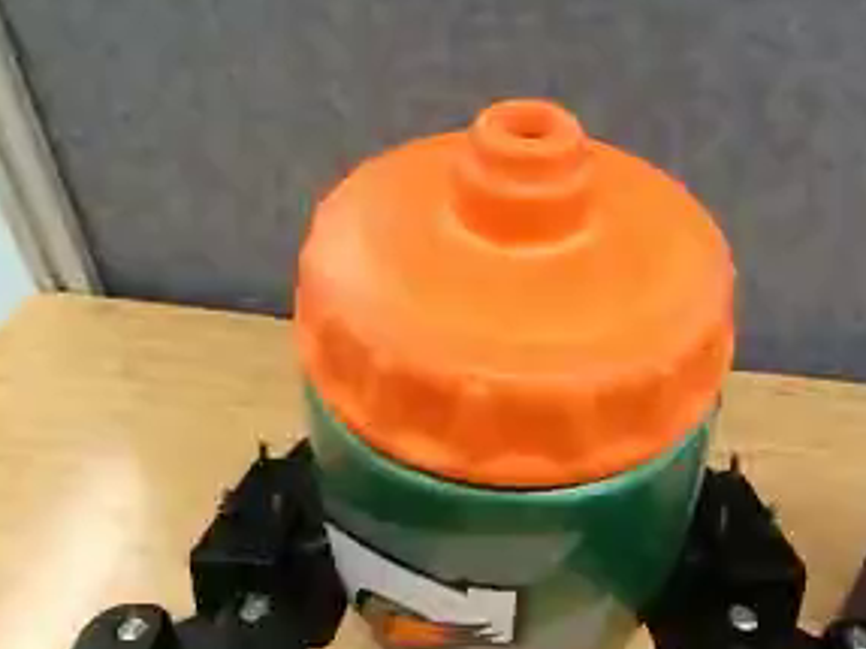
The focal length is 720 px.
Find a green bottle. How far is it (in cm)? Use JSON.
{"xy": [517, 294], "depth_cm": 9.6}
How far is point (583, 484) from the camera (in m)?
0.099
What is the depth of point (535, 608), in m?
0.116
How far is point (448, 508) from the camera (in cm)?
9.9
